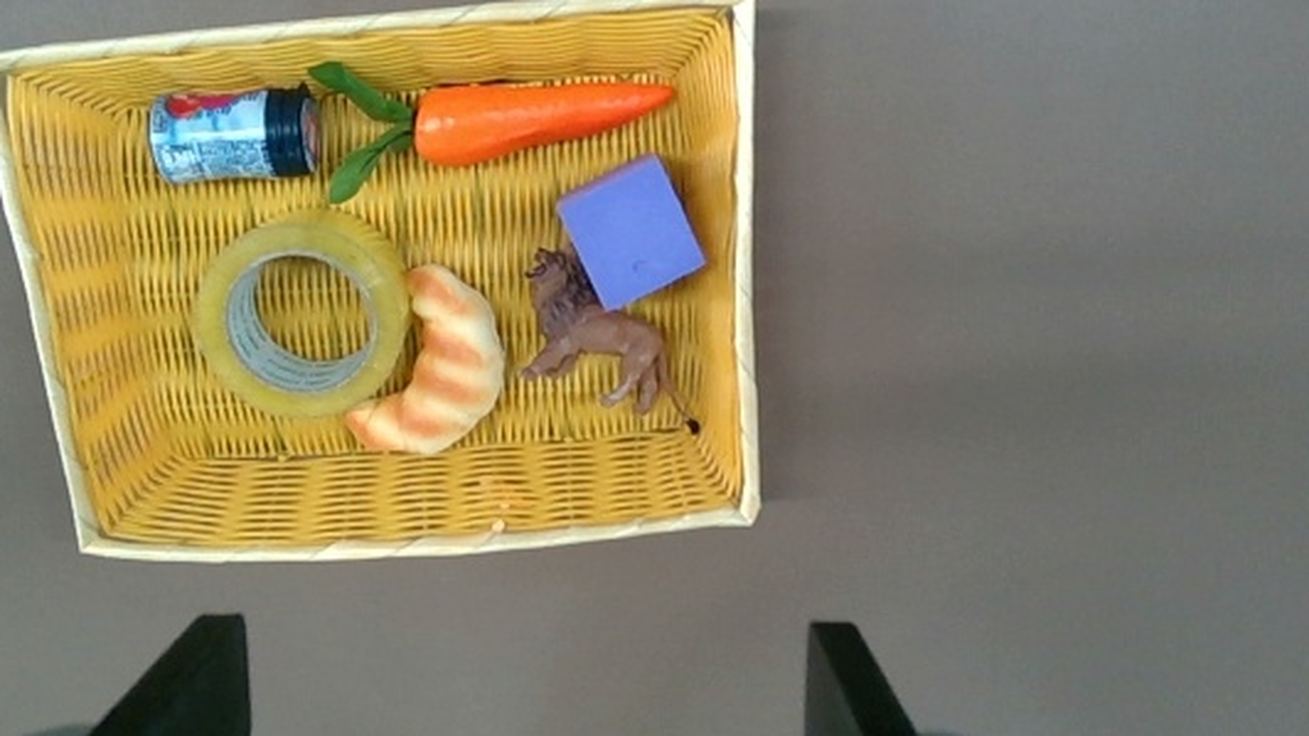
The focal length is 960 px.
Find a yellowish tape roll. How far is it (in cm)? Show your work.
Pixel: (262, 372)
Endpoints: (193, 312), (409, 312)
Size in pixels = 409 − 193 = 216 px
Real size ≈ 11.7 cm
Distance = focal length × real size ÷ size in pixels = 960 × 11.7 ÷ 216 = 52.0 cm
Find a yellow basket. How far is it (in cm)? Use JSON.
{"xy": [180, 471], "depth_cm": 58.3}
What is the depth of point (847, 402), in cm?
58.7
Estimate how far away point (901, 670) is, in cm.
63.1
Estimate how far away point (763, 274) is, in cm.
56.8
